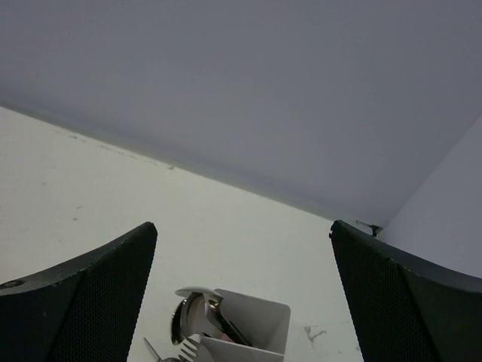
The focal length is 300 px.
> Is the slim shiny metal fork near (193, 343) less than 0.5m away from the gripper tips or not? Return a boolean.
true
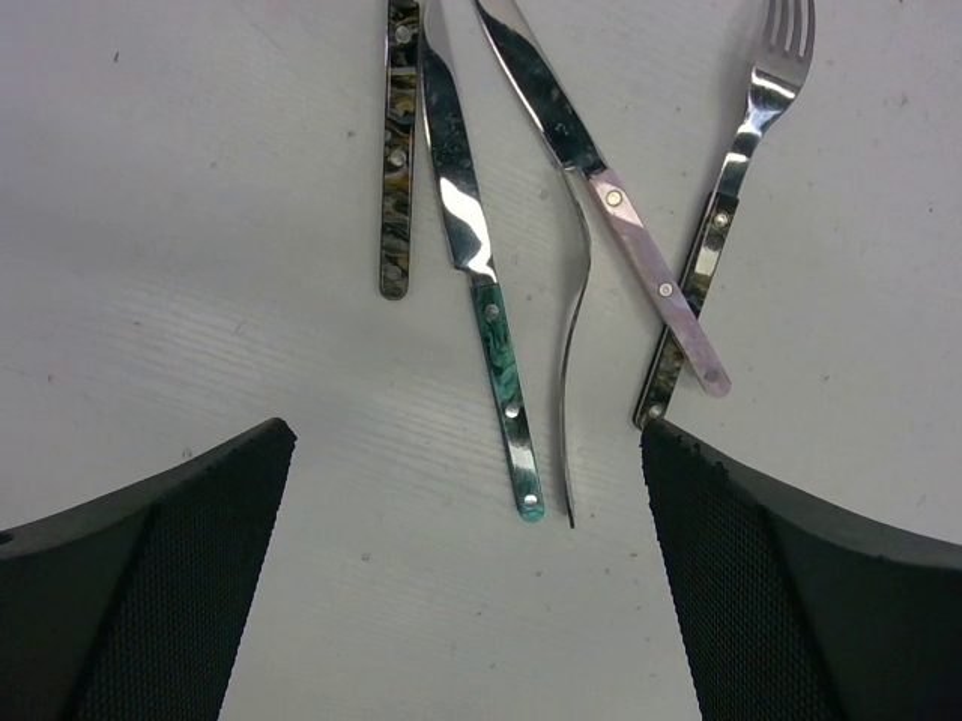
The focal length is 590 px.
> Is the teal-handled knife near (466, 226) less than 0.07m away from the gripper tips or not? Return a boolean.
false
